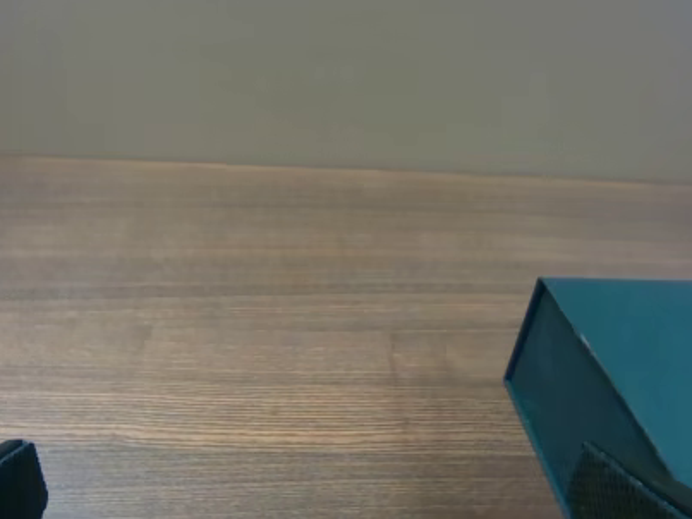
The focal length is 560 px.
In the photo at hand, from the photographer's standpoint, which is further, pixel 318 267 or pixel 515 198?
pixel 515 198

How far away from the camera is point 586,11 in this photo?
564 mm

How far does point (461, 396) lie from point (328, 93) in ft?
1.180

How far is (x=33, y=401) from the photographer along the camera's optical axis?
0.307 meters

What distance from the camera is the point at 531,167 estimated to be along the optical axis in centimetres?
65.3

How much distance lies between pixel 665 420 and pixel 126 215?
0.434m

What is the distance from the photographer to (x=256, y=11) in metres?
0.533

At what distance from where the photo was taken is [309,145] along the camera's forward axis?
0.612m

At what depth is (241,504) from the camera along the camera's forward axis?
0.885 feet

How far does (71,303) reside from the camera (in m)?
0.384

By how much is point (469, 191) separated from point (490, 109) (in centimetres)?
9.2

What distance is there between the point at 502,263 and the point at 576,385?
21.3 centimetres

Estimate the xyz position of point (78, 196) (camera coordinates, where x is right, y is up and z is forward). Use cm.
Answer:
(-25.6, 6.0, 51.5)

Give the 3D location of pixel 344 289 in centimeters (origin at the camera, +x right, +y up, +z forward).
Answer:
(-0.2, -2.3, 43.2)

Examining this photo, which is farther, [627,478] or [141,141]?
[141,141]

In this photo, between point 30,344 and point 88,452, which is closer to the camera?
point 88,452

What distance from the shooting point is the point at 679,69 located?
607mm

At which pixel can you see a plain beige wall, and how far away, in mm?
(309,45), 555 mm
